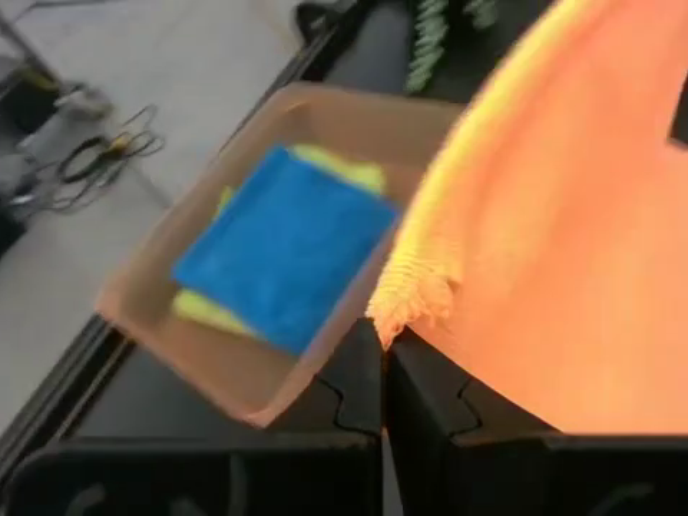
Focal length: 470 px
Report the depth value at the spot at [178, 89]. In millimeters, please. roughly 2538 millimeters
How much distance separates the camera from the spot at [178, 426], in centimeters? roughly 33.7 centimeters
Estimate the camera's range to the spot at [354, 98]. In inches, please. roughly 15.1 inches
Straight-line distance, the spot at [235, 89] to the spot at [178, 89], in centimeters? roughly 42.0 centimeters
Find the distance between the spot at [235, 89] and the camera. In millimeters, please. roughly 2341 millimeters
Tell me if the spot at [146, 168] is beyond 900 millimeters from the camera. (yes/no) yes
